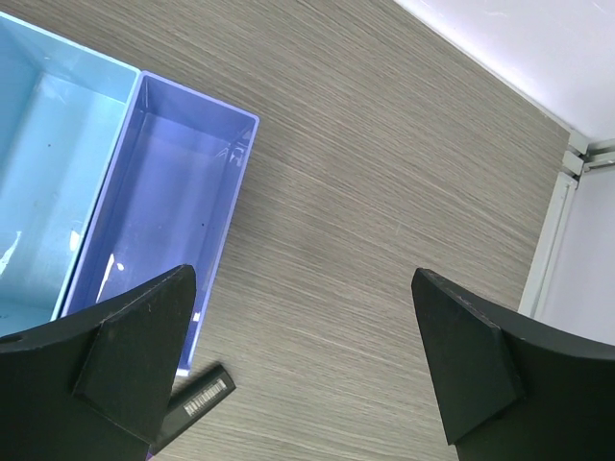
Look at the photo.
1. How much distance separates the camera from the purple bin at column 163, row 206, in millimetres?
Approximately 288 millimetres.
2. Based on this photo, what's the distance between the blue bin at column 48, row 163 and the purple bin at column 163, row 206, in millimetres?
About 81 millimetres.
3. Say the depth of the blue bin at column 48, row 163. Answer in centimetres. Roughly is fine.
Looks like 26 centimetres.
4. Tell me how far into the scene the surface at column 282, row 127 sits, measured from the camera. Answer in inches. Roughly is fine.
That's 13 inches.
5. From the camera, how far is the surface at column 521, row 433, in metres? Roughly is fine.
Approximately 0.07 metres.
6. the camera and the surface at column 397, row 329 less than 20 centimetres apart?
No.
